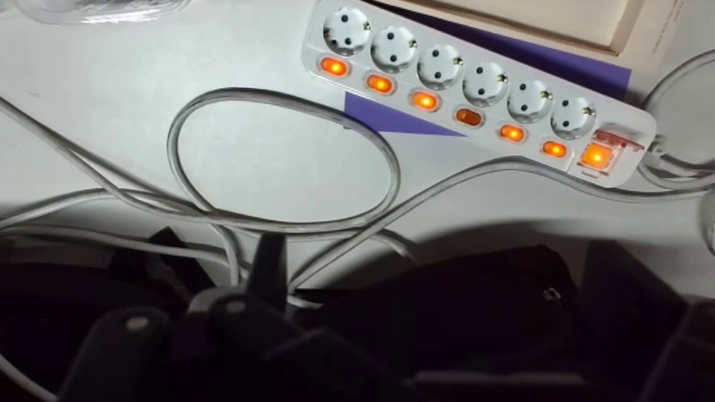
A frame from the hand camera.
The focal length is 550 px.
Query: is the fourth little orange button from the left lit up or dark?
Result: dark, not lit
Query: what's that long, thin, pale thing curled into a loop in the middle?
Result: it's an electrical cable.
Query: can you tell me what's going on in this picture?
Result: a white power strip with six empty sockets and mostly glowing orange switches sits on a white surface near a looped cable, with dark gripper parts along the bottom.
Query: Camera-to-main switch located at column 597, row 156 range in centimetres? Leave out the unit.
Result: 50.4
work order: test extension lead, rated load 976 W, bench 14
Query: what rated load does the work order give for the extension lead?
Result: the rated load is listed as 976 W.
